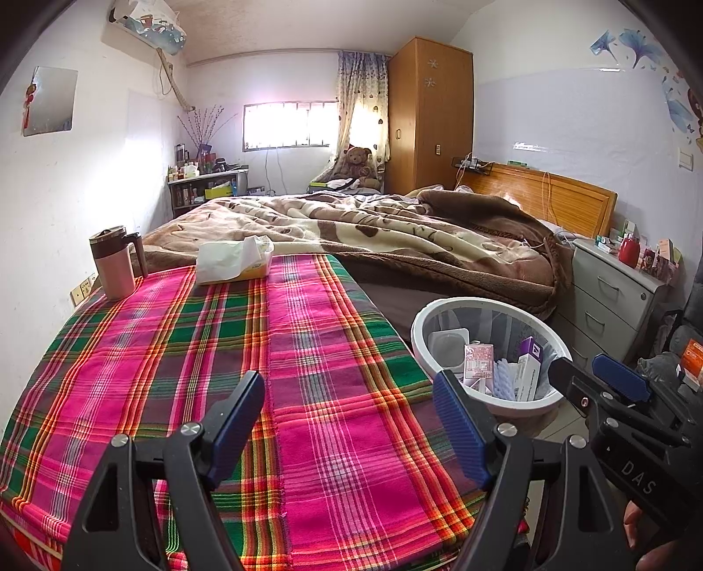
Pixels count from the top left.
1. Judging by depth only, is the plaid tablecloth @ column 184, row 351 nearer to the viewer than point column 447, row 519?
No.
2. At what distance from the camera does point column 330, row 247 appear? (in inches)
29 inches.
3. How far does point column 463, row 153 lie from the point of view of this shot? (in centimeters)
190 centimeters.
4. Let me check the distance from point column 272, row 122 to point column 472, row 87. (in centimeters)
195 centimeters.
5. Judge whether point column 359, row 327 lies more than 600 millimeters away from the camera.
No.
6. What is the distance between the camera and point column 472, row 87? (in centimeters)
160 centimeters.
